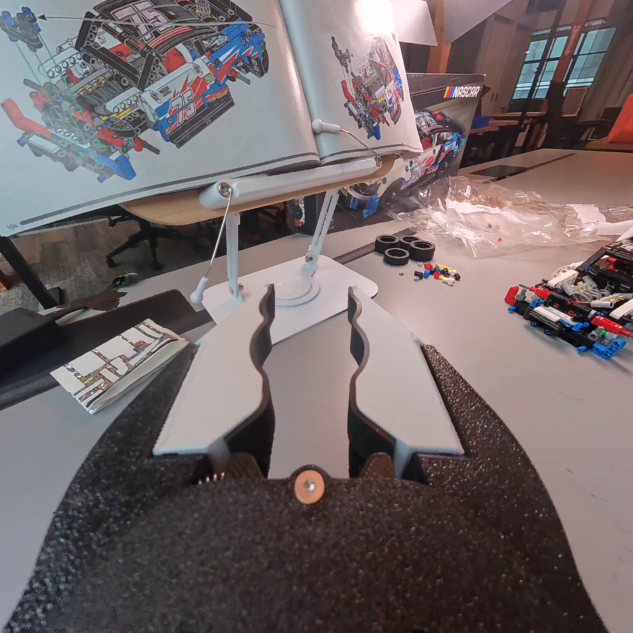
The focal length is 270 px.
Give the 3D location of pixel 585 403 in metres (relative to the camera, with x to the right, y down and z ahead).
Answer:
(0.239, 0.077, 0.236)

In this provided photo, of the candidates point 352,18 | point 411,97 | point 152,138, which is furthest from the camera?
point 411,97

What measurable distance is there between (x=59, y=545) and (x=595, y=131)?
386.6cm

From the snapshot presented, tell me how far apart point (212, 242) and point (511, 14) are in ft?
20.773

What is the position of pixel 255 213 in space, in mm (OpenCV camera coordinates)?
(-540, -911, 2357)

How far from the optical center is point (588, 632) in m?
0.039

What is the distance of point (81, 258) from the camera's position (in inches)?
84.83

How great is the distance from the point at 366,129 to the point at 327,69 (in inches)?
2.52

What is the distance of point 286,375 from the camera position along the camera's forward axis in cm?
26.9

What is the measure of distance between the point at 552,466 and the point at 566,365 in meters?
0.125

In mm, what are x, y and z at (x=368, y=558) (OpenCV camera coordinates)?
(8, 39, 43)

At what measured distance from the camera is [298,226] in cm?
57.5

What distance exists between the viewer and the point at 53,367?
28.6cm

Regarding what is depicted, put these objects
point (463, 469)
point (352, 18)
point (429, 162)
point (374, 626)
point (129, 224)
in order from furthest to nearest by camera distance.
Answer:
point (129, 224), point (429, 162), point (352, 18), point (463, 469), point (374, 626)

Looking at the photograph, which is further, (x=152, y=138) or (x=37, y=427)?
(x=37, y=427)

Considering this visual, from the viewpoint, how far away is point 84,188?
0.172 m

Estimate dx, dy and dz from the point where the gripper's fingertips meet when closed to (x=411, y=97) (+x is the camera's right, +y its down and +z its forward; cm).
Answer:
(17.5, -38.8, 33.5)

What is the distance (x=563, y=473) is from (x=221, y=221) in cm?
233.4

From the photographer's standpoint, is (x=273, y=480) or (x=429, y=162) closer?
(x=273, y=480)

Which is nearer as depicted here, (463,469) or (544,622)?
(544,622)

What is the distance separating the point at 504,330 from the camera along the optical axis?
1.031 ft

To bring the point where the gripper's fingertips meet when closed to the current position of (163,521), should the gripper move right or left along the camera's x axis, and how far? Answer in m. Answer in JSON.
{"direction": "left", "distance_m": 0.027}

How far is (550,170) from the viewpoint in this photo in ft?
3.011

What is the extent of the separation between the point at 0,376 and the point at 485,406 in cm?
42.8

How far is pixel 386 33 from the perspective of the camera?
306 mm

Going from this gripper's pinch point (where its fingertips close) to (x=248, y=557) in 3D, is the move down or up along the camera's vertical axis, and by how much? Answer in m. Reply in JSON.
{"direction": "down", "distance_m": 0.053}

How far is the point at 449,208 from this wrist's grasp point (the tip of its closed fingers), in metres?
0.514
